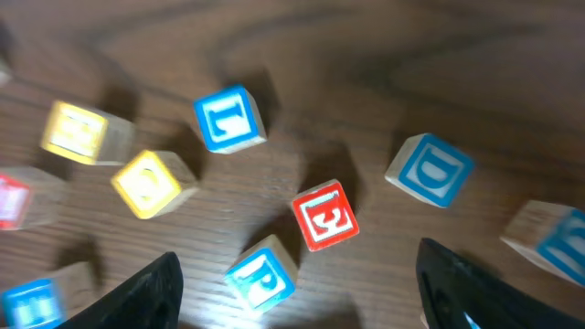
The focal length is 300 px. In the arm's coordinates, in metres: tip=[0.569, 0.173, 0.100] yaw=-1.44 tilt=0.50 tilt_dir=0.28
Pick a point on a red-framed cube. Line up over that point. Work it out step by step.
Red-framed cube: pixel (322, 208)
Spot straight below the gripper: (299, 235)
Gap right in the image: about 0.012 m
Gap up in the image: about 0.016 m
Image right, in the arm's axes = (cos(yaw), sin(yaw)) = (cos(-1.44), sin(-1.44)) = (0.130, -0.991)
Image up, in the arm's axes = (-sin(yaw), cos(yaw)) = (0.991, 0.130)
Move = gap right * image right + gap up * image up = 0.012 * (0.130, -0.991) + 0.016 * (0.991, 0.130) = (0.017, -0.010) m
Target = tip + move = (0.569, 0.173) + (0.017, -0.010) = (0.586, 0.163) m
Length of the move = sqrt(0.017^2 + (-0.010)^2) = 0.01972 m
Lined up already (within 0.02 m)? 0.01972 < 0.02, so yes
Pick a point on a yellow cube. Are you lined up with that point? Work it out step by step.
Yellow cube: pixel (155, 183)
Spot straight below the gripper: (299, 235)
Gap right in the image: about -0.082 m
Gap up in the image: about 0.028 m
Image right, in the arm's axes = (cos(yaw), sin(yaw)) = (cos(-1.44), sin(-1.44)) = (0.130, -0.991)
Image up, in the arm's axes = (-sin(yaw), cos(yaw)) = (0.991, 0.130)
Move = gap right * image right + gap up * image up = -0.082 * (0.130, -0.991) + 0.028 * (0.991, 0.130) = (0.017, 0.085) m
Target = tip + move = (0.569, 0.173) + (0.017, 0.085) = (0.586, 0.258) m
Length of the move = sqrt(0.017^2 + 0.085^2) = 0.087 m
Lined up (within 0.02 m)? 0.087 >= 0.02, so no
